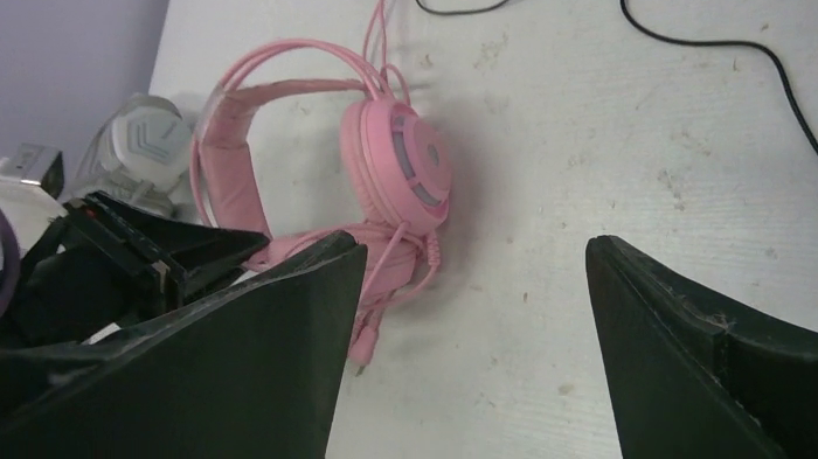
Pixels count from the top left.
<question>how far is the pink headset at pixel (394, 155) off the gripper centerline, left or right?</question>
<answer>About 5.4 cm left, I think.</answer>
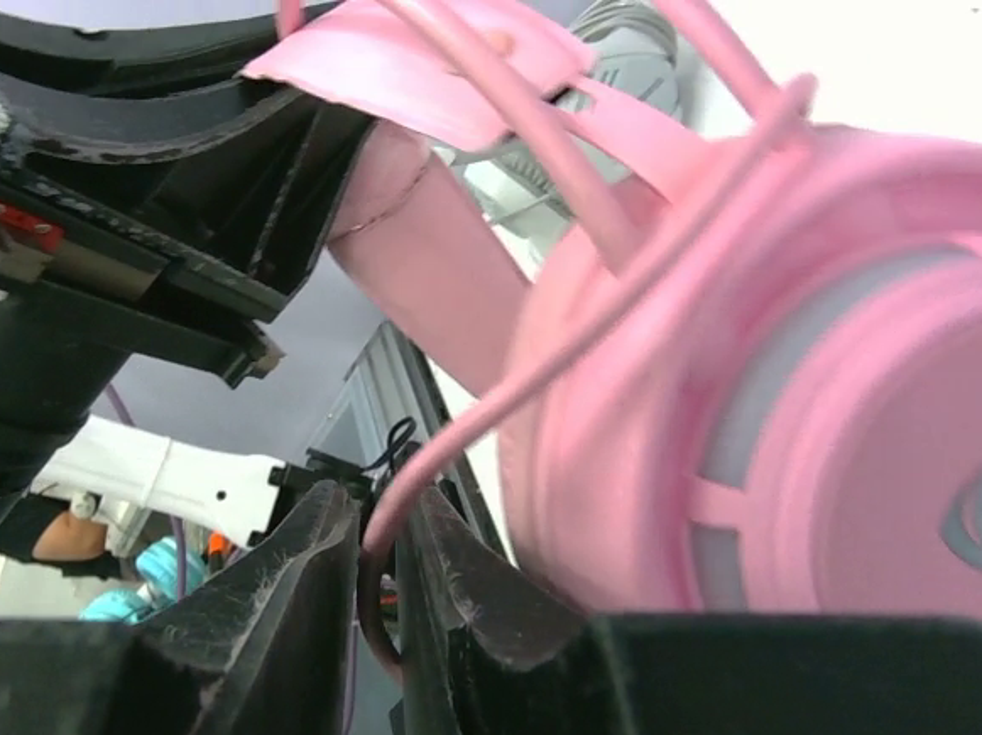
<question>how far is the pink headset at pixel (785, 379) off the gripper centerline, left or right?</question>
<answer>About 5.5 cm right, I think.</answer>
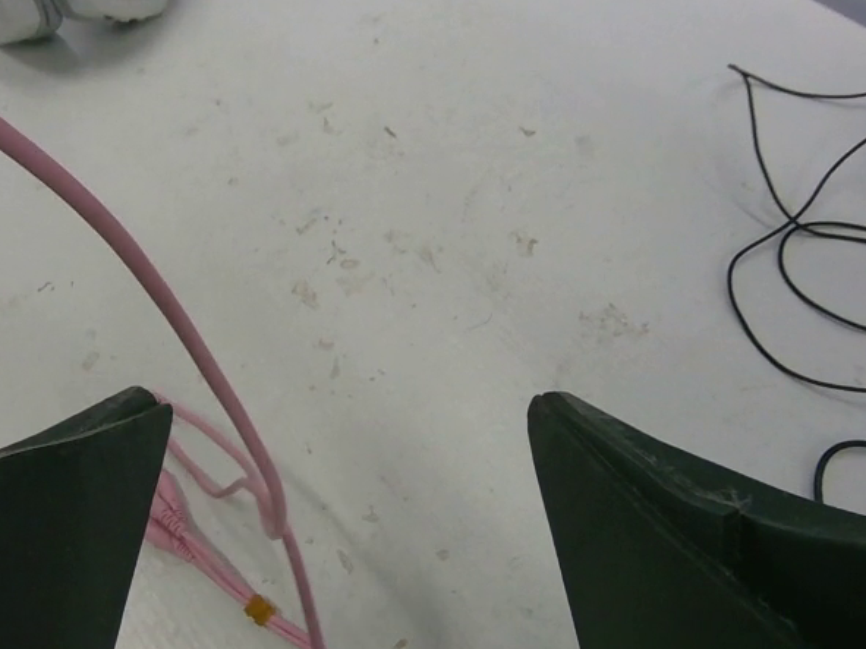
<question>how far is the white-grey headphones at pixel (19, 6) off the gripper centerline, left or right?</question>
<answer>About 22.3 cm left, I think.</answer>
